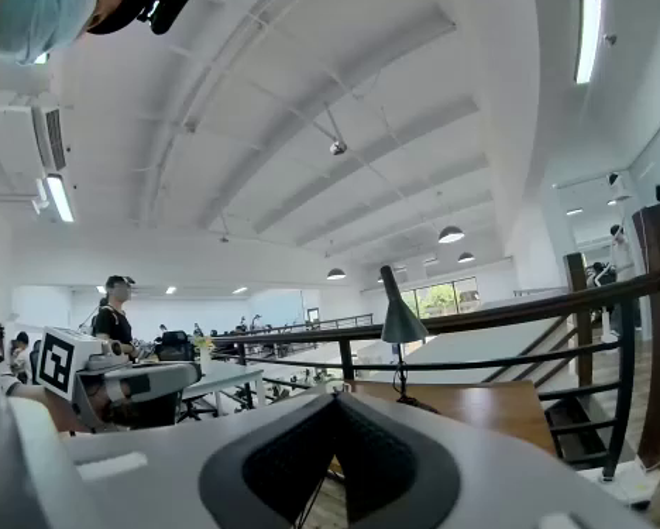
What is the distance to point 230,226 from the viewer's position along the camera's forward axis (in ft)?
17.651

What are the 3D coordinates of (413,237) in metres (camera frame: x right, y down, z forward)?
(2.735, -0.915, 6.753)

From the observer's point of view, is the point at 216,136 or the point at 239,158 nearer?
the point at 216,136

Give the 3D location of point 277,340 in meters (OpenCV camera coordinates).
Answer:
(-0.471, 0.664, 1.781)

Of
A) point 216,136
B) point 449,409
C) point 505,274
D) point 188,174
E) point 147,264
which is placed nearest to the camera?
point 449,409

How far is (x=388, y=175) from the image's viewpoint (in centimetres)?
449.1

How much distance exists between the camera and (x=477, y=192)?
499.9 cm

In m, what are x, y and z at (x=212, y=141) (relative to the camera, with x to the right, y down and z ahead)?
(-1.809, -1.936, 2.916)

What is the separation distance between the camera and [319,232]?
253.40 inches

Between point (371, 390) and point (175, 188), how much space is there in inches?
185.47

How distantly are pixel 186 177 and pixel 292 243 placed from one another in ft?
12.272

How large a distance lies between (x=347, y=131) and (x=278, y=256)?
14.021 ft

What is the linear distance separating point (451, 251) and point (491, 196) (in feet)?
7.503

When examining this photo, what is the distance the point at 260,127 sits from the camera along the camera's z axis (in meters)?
2.931

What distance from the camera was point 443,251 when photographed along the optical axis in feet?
22.469

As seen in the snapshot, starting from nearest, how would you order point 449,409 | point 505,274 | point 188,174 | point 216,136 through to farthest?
point 449,409
point 216,136
point 188,174
point 505,274

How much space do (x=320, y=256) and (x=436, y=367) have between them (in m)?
6.333

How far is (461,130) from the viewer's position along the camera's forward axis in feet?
10.509

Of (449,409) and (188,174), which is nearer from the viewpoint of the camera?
(449,409)

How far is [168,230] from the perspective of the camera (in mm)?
4871

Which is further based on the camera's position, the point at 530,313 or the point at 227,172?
the point at 227,172

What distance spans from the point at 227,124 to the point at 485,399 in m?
3.886

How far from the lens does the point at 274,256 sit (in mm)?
6558
